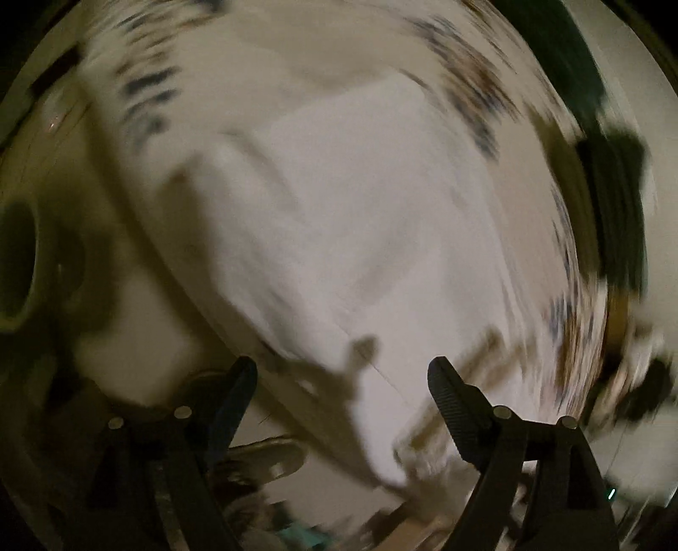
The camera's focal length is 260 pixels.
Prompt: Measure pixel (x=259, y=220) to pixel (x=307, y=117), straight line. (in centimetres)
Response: 7 centimeters

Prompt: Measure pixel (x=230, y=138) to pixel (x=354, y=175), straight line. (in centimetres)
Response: 8 centimeters

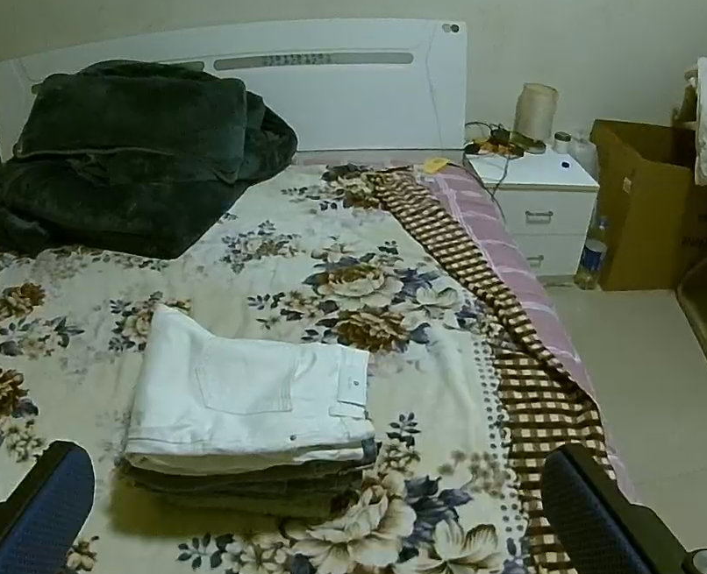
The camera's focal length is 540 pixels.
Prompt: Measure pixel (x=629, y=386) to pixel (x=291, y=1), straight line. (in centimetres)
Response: 181 centimeters

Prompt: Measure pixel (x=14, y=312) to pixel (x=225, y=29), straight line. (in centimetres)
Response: 119 centimeters

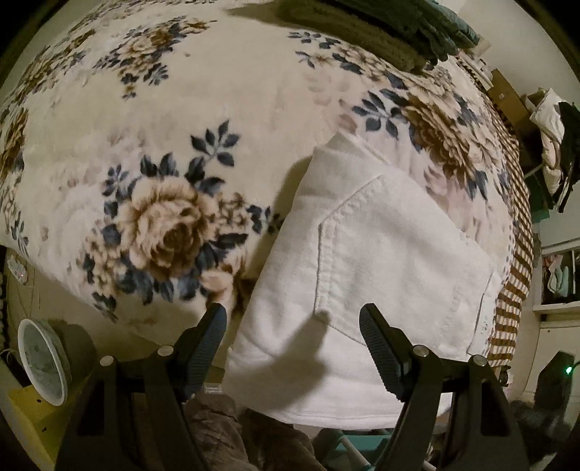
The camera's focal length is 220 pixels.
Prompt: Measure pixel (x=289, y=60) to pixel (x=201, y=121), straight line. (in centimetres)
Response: 14 centimeters

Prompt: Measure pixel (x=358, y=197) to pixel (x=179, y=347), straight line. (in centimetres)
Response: 14 centimeters

